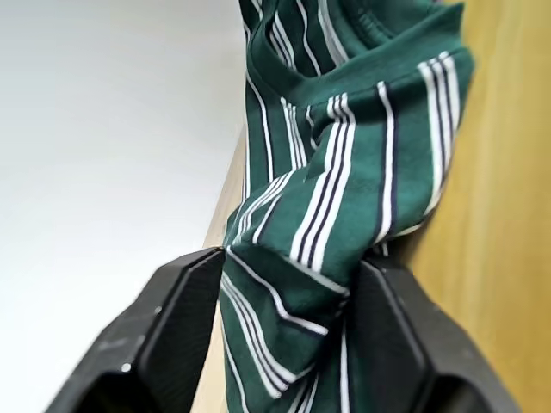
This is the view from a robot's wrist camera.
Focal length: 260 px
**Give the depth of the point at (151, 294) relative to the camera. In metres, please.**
0.066

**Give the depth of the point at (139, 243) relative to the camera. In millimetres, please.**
572

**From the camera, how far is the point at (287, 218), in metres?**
0.094

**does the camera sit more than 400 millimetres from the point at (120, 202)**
yes

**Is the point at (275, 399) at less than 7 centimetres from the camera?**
no

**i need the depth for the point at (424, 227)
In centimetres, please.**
9.0

